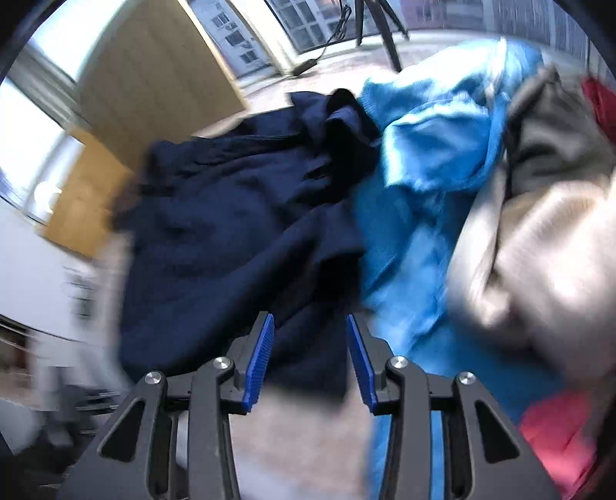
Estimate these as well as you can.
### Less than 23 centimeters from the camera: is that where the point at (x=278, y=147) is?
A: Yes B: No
B

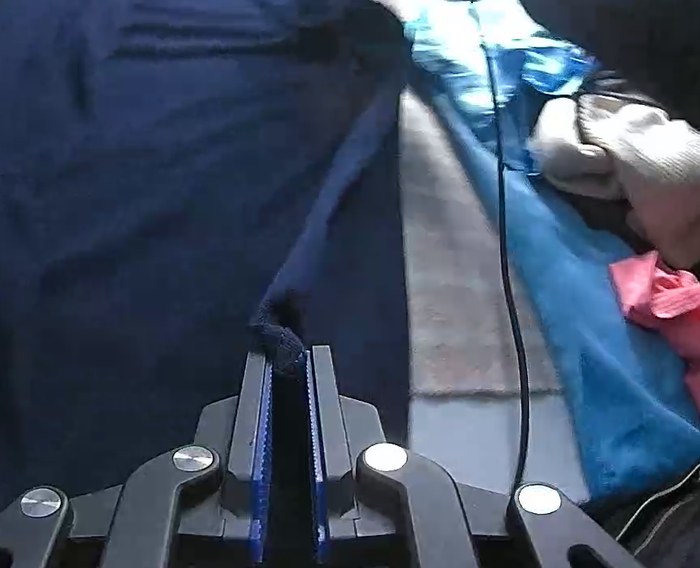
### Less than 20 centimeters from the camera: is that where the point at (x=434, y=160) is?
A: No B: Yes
A

